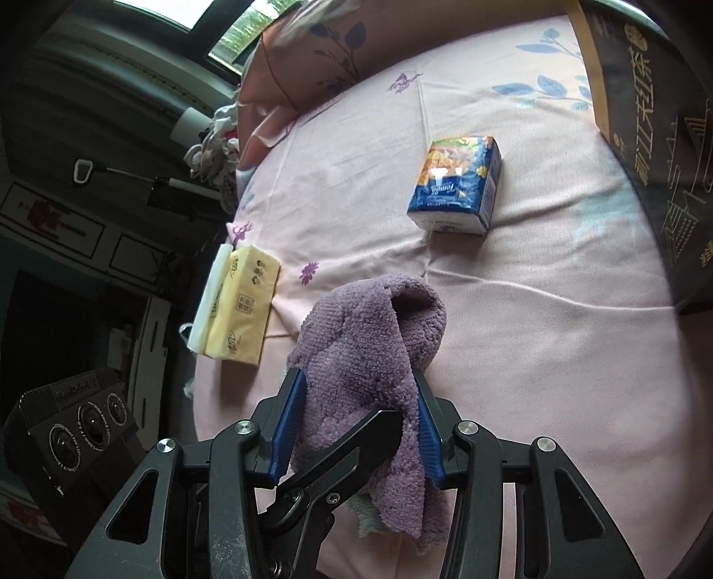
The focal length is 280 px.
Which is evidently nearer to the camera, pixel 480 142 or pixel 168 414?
pixel 480 142

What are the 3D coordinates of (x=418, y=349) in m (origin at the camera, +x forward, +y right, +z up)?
(0.114, 0.027, -0.019)

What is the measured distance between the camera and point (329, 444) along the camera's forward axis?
4.06 inches

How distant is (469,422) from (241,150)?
64.7 cm

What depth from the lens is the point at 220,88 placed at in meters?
0.854

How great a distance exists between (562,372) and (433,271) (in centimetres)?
10.1

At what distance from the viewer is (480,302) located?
5.71 inches

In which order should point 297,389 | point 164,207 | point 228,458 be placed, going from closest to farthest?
point 228,458
point 297,389
point 164,207

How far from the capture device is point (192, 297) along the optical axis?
1747 mm

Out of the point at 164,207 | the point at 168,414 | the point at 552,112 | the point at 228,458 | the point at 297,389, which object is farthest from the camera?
the point at 168,414

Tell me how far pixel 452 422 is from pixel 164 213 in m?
2.154

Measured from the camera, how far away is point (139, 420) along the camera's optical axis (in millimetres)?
1346

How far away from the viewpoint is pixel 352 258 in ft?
0.738

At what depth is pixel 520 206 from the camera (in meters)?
0.142

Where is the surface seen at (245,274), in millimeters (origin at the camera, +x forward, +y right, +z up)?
(259, -108, 31)

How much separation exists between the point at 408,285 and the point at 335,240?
154mm

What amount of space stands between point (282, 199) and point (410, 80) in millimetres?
243

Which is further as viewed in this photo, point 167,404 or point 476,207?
point 167,404

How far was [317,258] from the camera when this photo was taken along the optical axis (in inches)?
10.22

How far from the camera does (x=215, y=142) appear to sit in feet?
1.640

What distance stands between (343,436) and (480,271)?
0.394 feet

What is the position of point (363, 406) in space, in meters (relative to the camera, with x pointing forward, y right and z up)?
(0.101, 0.004, -0.039)
